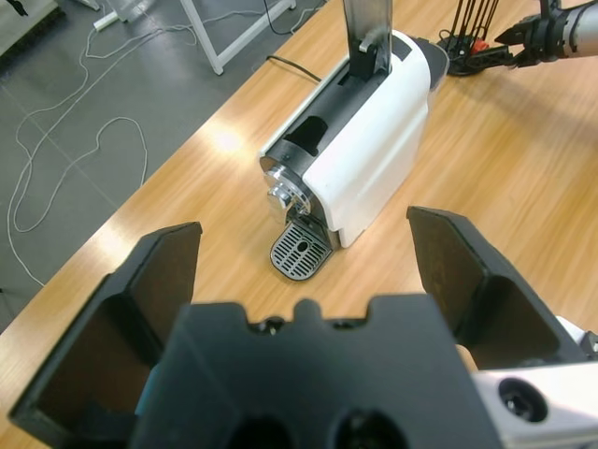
the coffee machine at <360, 154>/point <497, 98> closer to camera: coffee machine at <360, 154>
point <387, 94>/point <22, 35> closer to camera: point <387, 94>
point <433, 149> depth value (millimetres): 481
camera range to point <495, 210> (millimetres): 427
sensor-to-point <471, 155> distance (millimetres): 464
point <339, 283> distance from viewpoint (millimetres): 431
